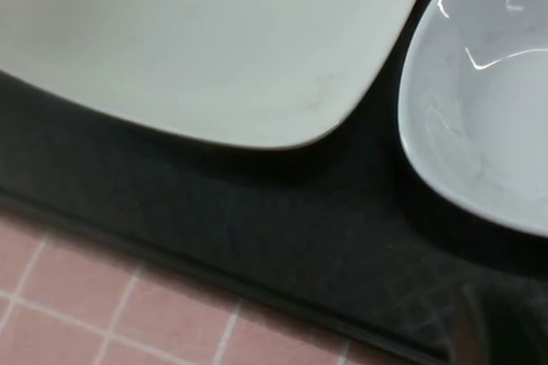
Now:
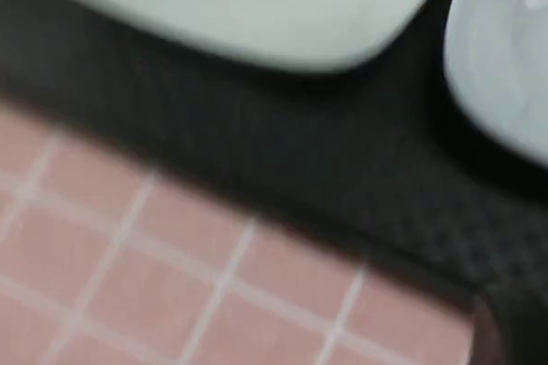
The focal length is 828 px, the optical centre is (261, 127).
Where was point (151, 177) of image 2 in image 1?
[136, 271]
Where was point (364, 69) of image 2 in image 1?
[328, 151]
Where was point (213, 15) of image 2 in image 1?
[182, 113]
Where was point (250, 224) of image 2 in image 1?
[233, 313]
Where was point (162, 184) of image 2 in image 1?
[147, 278]
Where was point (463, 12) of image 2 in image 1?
[412, 87]
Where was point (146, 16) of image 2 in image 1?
[119, 120]
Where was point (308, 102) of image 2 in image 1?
[279, 187]
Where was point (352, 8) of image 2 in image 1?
[311, 95]
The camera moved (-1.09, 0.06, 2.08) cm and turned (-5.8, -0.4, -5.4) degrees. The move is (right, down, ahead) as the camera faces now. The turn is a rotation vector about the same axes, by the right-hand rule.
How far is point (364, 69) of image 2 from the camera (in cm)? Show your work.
Match in image 1: (328, 151)
Lens distortion: small
Without the rotation = (328, 151) rotated by (5.8, 0.4, 5.4) degrees = (335, 74)
Disparity in x = 335 - 364 = -29 px
Pixels from centre = 335 - 261 = 74 px
Depth = (focal length · move right - pixels from centre · move ahead) / disparity = (828 · (-1.09) - 74 · 2.08) / (-29) = (-902.52 - 153.92) / (-29) = -1056.44 / (-29) = 36.4 cm
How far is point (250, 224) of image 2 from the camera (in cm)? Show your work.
Match in image 1: (233, 313)
Lens distortion: small
Without the rotation = (233, 313) rotated by (5.8, 0.4, 5.4) degrees = (226, 224)
Disparity in x = 226 - 250 = -24 px
Pixels from centre = 226 - 261 = -35 px
Depth = (focal length · move right - pixels from centre · move ahead) / disparity = (828 · (-1.09) - (-35) · 2.08) / (-24) = (-902.52 - (-72.8)) / (-24) = -829.72 / (-24) = 34.6 cm
